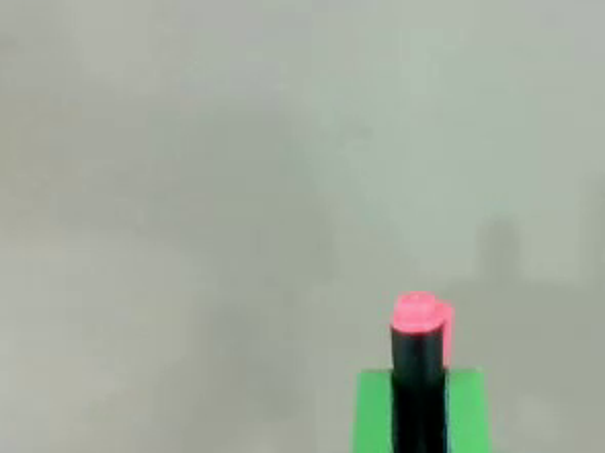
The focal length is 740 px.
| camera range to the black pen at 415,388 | 134 mm |
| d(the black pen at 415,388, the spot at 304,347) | 97 mm |
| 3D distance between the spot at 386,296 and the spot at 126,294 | 88 mm |
